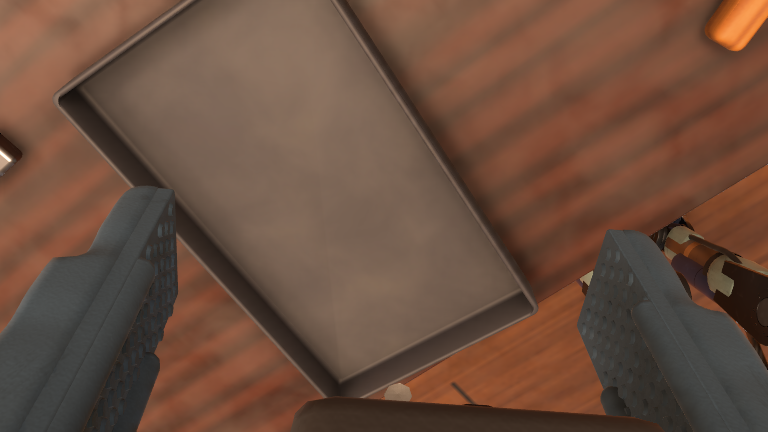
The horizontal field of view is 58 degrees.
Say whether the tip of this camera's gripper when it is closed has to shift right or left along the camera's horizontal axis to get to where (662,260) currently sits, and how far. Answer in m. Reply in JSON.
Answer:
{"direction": "right", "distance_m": 0.057}

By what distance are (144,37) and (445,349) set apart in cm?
23.5

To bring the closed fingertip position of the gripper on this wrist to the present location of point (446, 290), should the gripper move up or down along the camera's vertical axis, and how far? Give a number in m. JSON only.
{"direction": "down", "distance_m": 0.034}

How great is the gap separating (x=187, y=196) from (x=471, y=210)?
0.502 feet

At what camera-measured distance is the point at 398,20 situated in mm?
334

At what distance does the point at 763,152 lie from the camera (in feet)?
1.218

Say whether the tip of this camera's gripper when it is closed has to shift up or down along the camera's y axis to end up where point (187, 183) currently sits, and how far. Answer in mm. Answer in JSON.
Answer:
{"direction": "up", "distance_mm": 28}

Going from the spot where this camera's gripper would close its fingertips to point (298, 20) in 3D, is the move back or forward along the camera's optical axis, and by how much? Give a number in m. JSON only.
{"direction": "forward", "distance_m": 0.172}

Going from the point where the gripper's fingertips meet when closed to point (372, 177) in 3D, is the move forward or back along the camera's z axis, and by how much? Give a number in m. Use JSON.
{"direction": "forward", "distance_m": 0.213}

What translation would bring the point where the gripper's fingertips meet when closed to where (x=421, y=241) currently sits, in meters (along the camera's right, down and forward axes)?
(0.020, 0.004, 0.233)

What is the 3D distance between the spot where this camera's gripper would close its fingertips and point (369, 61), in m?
0.202

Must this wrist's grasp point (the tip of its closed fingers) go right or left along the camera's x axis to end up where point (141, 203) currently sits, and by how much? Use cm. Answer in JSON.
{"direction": "left", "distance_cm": 5.0}

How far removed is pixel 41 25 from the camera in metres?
0.332

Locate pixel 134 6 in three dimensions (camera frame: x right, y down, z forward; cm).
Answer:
(-11.9, -10.0, 32.8)

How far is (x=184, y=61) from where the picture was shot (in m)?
0.338

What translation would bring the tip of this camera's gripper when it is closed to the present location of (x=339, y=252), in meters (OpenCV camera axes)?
(-0.026, 0.010, 0.235)

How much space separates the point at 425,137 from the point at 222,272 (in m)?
0.137

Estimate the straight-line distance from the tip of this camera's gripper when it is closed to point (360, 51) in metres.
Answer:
0.202

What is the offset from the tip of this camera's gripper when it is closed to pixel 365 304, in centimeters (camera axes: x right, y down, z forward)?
(-1.2, 4.2, 25.3)

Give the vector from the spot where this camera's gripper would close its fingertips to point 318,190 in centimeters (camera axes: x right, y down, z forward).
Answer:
(-3.7, -2.4, 21.6)
